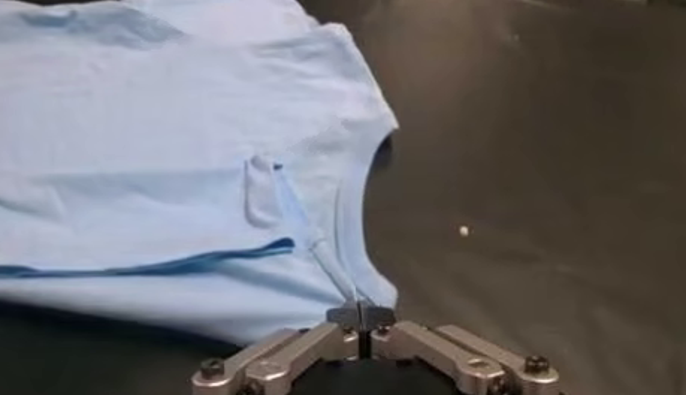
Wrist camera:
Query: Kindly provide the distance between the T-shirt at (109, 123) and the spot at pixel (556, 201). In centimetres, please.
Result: about 30.5 centimetres
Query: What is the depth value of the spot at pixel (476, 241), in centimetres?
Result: about 30.3 centimetres
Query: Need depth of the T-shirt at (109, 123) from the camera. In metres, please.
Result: about 0.324 metres
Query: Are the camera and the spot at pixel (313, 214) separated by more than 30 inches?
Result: nope
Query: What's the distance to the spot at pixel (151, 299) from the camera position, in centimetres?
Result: about 24.9 centimetres
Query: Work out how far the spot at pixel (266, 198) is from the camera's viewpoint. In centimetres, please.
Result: about 28.4 centimetres
